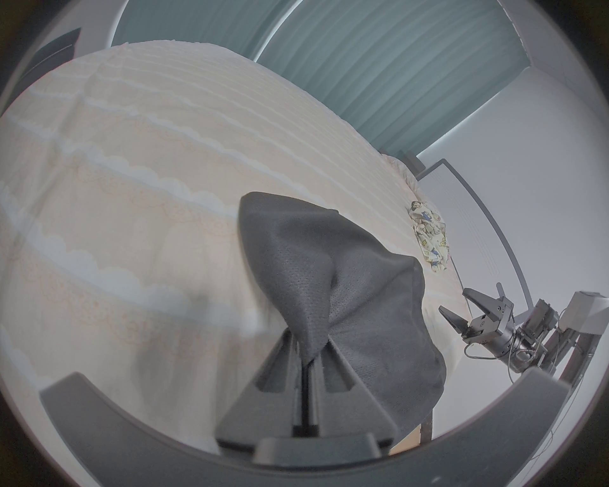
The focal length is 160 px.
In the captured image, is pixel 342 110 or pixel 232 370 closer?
pixel 232 370

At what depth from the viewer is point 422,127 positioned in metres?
1.241

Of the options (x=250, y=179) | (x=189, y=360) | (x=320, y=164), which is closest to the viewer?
(x=189, y=360)

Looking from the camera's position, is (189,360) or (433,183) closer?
(189,360)

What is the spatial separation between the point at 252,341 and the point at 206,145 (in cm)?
18.2

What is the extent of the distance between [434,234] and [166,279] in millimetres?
713

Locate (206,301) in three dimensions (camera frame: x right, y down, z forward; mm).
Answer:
(-56, 34, 84)

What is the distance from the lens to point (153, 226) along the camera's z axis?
0.082 meters

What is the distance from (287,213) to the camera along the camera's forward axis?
0.426ft

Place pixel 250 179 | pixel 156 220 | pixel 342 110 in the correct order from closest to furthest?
pixel 156 220 → pixel 250 179 → pixel 342 110

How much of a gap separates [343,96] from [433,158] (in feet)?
3.538

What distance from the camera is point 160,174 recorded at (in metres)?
0.097

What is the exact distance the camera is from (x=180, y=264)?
8.4 centimetres

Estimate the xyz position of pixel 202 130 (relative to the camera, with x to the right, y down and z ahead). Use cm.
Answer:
(-11.4, -12.8, 14.5)

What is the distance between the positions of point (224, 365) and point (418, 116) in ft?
6.749

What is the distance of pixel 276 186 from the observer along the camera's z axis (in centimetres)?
17.3

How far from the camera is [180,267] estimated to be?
0.274 feet

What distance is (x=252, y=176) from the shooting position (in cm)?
15.8

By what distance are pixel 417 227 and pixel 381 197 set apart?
0.225 metres

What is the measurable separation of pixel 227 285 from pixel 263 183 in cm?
11.0

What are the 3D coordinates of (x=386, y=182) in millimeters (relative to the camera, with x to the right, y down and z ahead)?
(346, -255, 621)

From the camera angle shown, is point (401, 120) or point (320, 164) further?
point (401, 120)

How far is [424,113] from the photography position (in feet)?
3.636
